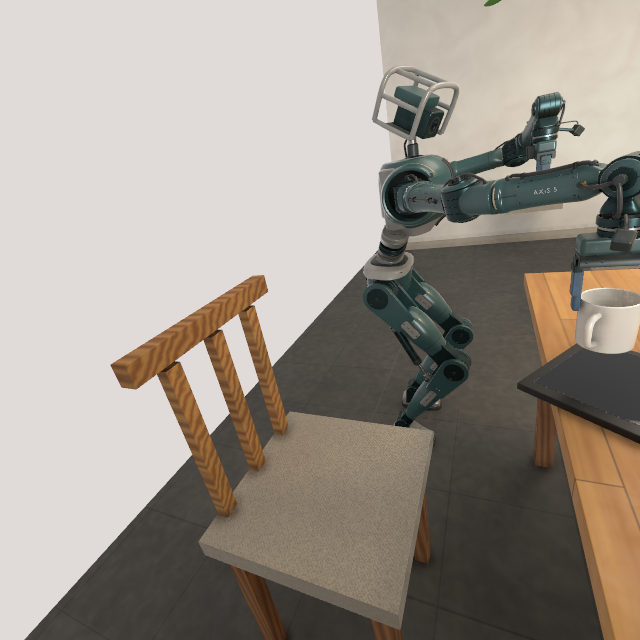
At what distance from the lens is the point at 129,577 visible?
4.205ft

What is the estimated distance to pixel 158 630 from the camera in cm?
110.8

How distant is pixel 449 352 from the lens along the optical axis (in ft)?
4.333

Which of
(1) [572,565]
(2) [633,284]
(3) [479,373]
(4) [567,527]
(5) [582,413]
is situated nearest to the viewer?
(5) [582,413]

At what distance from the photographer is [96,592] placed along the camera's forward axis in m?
1.254

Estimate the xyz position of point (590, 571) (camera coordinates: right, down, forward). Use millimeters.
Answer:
(324, 302, 422)

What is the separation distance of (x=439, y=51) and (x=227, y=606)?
183.00 inches

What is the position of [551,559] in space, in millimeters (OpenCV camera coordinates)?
(714, 739, 1086)

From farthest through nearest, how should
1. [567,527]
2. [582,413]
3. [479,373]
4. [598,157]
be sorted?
[598,157], [479,373], [567,527], [582,413]

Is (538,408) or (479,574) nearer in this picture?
(479,574)

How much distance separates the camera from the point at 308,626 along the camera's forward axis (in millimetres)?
1044

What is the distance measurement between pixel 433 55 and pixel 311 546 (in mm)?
4450

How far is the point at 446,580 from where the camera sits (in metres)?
1.087

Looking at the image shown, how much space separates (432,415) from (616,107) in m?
3.610

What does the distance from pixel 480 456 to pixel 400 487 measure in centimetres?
81.8

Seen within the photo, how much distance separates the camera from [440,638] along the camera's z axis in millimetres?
963

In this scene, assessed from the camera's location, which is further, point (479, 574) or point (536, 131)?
point (479, 574)

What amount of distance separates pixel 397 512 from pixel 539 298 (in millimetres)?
716

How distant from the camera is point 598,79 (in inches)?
126.91

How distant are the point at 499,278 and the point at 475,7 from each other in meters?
2.594

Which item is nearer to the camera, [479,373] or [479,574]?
[479,574]

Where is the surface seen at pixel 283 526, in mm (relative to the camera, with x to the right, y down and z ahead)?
(-83, 471, 803)

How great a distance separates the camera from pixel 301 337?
281.6cm
